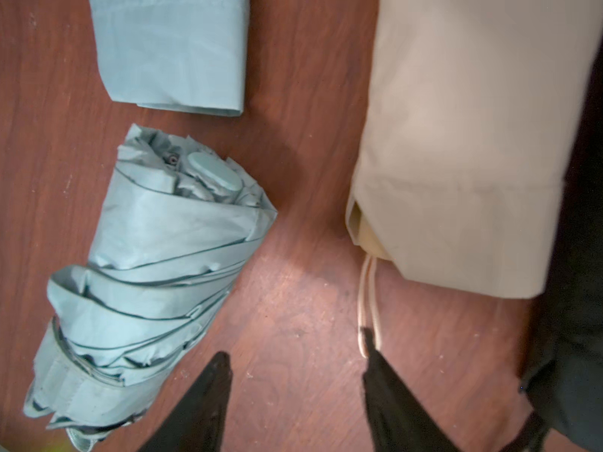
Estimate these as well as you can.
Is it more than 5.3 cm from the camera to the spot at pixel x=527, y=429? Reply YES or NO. YES.
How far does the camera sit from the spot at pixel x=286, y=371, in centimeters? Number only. 15.0
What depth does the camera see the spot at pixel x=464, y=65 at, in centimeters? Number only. 8.3
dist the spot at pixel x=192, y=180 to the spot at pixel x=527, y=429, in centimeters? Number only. 17.8
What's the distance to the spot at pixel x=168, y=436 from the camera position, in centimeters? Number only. 6.2
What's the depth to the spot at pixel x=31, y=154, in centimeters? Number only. 15.1
